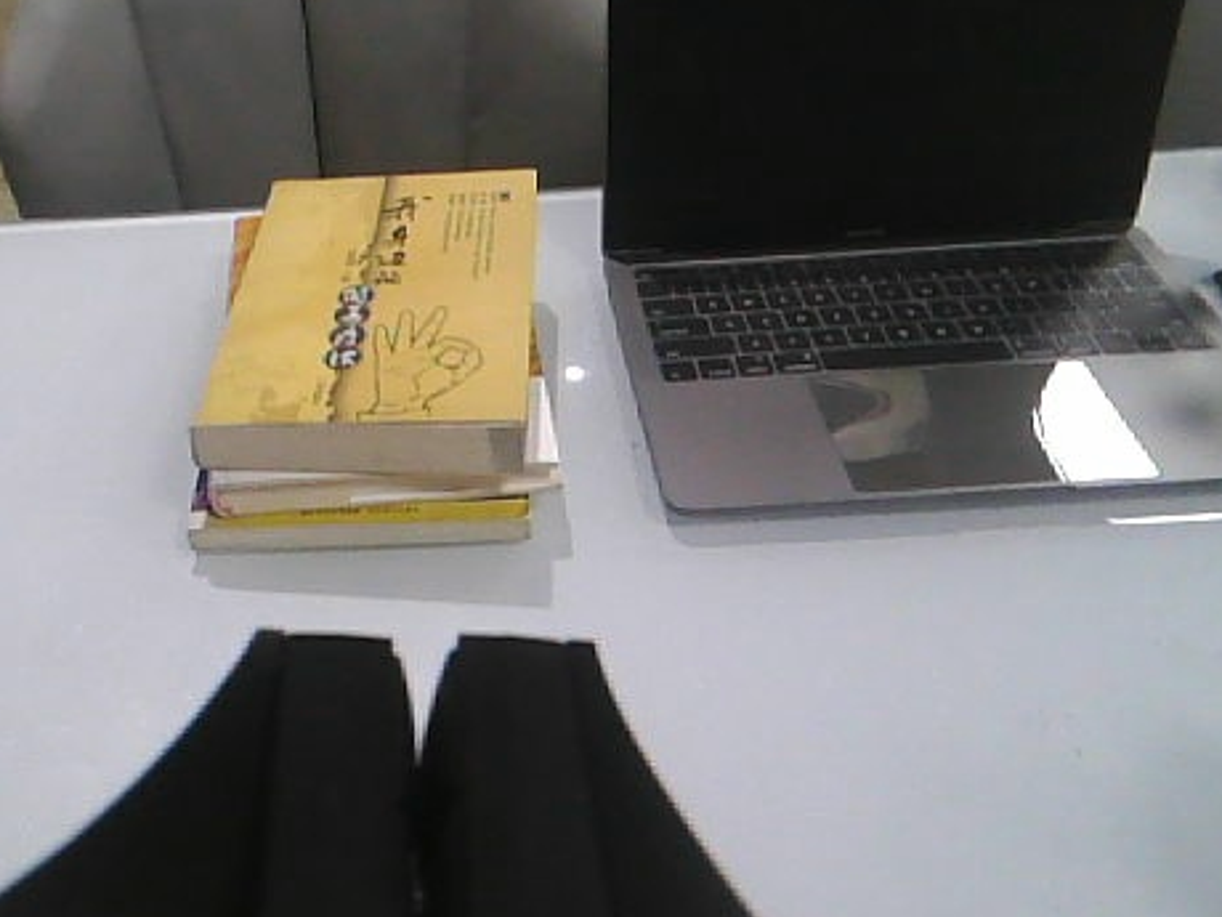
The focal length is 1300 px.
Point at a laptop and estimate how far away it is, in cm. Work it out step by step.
Location: (891, 291)
Edge pixels: (606, 190), (1147, 159)
Size in the image = √((1147 - 606)² + (190 - 159)²) = 542 px
True size ≈ 29.7 cm
Distance from the camera = focal length × true size / size in the image = 1300 × 29.7 / 542 = 71.2 cm
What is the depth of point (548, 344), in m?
0.699
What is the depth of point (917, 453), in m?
0.602
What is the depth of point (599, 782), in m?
0.093
